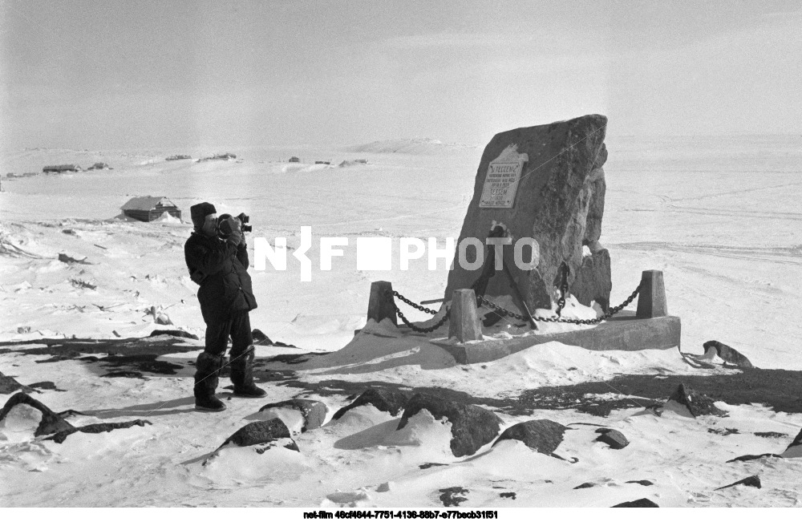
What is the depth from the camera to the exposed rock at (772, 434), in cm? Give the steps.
Opposite edges: (753, 434), (787, 434)
Real span parallel to the image plane ≈ 21.9 cm
Apparent span = 787 - 753 = 34 px
Focal length ≈ 800 px
Distance from the camera = focal length * real span / apparent span = 800 * 21.9 / 34 = 515.3 cm
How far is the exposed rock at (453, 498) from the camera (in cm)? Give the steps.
Opposite edges: (439, 498), (467, 498)
Real span parallel to the image plane ≈ 14.6 cm
Apparent span = 467 - 439 = 28 px
Distance from the camera = focal length * real span / apparent span = 800 * 14.6 / 28 = 417.1 cm
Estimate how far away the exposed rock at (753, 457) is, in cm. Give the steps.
Opposite edges: (725, 461), (779, 455)
Real span parallel to the image plane ≈ 31.6 cm
Apparent span = sqrt((779 - 725)^2 + (461 - 455)^2) = 54 px
Distance from the camera = focal length * real span / apparent span = 800 * 31.6 / 54 = 468.1 cm
